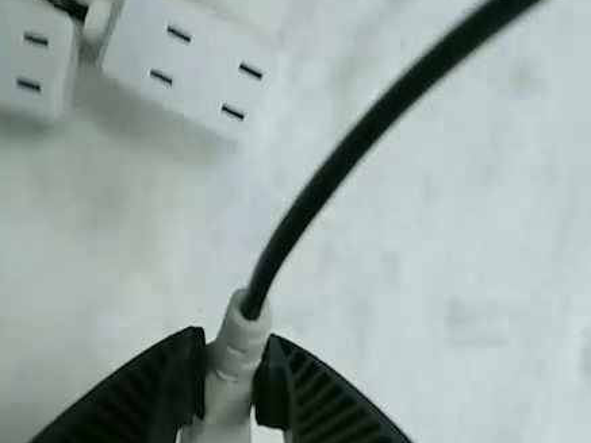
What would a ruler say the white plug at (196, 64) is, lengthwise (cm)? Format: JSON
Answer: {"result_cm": 4.5}
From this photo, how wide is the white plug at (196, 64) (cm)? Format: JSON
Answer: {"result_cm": 2.8}
